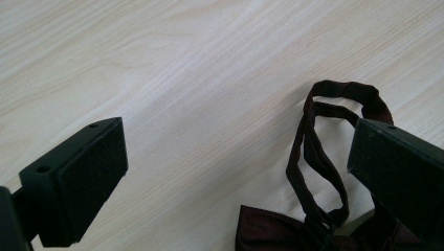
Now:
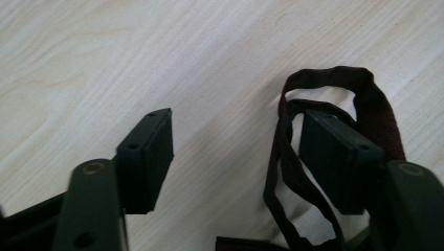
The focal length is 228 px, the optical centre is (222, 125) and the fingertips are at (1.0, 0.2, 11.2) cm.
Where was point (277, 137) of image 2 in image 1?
[300, 128]
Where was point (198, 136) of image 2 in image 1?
[236, 122]
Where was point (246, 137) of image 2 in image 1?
[274, 128]
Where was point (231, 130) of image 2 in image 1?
[263, 121]
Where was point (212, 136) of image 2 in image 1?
[247, 124]
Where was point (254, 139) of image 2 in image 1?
[281, 130]
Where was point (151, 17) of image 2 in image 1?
[212, 28]
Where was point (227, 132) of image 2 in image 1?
[260, 122]
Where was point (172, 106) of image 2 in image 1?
[218, 96]
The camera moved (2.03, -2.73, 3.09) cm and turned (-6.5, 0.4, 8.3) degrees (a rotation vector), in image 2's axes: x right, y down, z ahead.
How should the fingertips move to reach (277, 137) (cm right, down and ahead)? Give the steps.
In image 1: (300, 128)
Lens distortion: small
Without the rotation = (300, 128) rotated by (6.5, -0.4, -8.3) degrees = (297, 91)
Shift in y = 91 - 137 = -46 px
Pixels from centre = 91 - 125 = -34 px
Depth = (focal length * move down - pixels from centre * move ahead) / shift = (228 * (-2.73) - (-34) * 3.09) / (-46) = (-622.44 - (-105.06)) / (-46) = -517.38 / (-46) = 11.2 cm
Right of the camera = (x - centre x) * depth / focal length = (277 - 222) * 11.2 / 228 = 2.7 cm
Down from the camera = (y - centre y) * depth / focal length = (137 - 125) * 11.2 / 228 = 0.6 cm
From the fingertips = (right, down, depth) - fingertips = (2.7, 0.6, 11.2) - (1.0, 0.2, 11.2) = (1.7, 0.4, 0.0) cm
Between the fingers? yes
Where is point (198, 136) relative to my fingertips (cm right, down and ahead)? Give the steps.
In image 1: (236, 122)
Lens distortion: small
Without the rotation = (236, 122) rotated by (6.5, -0.4, -8.3) degrees = (232, 94)
Shift in y = 94 - 136 = -42 px
Pixels from centre = 94 - 125 = -31 px
Depth = (focal length * move down - pixels from centre * move ahead) / shift = (228 * (-2.73) - (-31) * 3.09) / (-42) = (-622.44 - (-95.79)) / (-42) = -526.65 / (-42) = 12.5 cm
Right of the camera = (x - centre x) * depth / focal length = (198 - 222) * 12.5 / 228 = -1.3 cm
Down from the camera = (y - centre y) * depth / focal length = (136 - 125) * 12.5 / 228 = 0.6 cm
From the fingertips = (right, down, depth) - fingertips = (-1.3, 0.6, 12.5) - (1.0, 0.2, 11.2) = (-2.3, 0.4, 1.3) cm
Between the fingers? maybe
